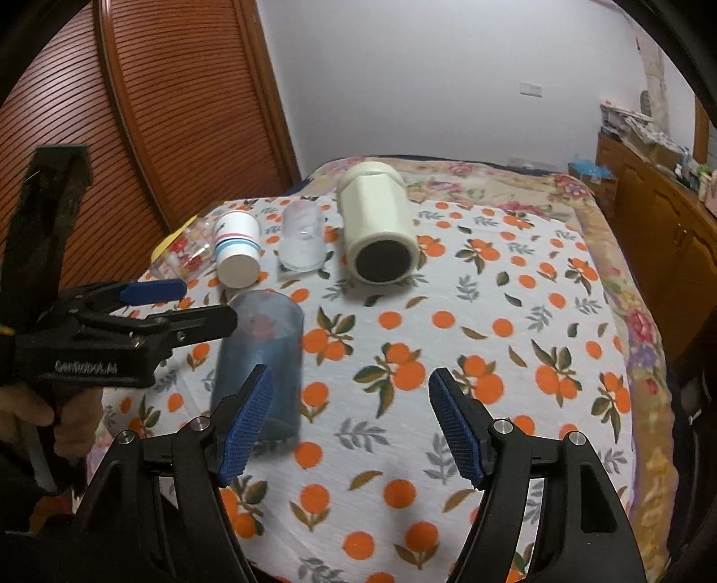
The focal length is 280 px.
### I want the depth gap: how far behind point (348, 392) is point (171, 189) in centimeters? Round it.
55 cm.

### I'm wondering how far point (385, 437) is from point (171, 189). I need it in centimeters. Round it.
98 cm.

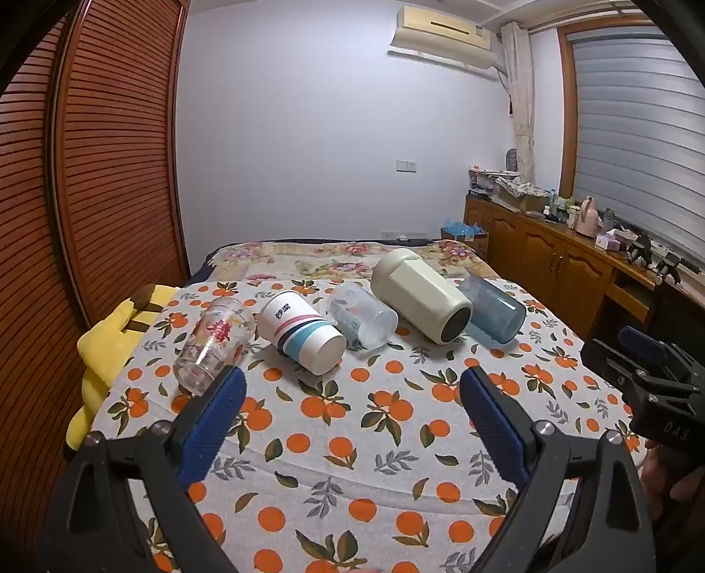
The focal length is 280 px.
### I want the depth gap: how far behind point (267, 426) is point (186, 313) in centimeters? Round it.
15 cm.

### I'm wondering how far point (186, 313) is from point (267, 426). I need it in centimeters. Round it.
25 cm.

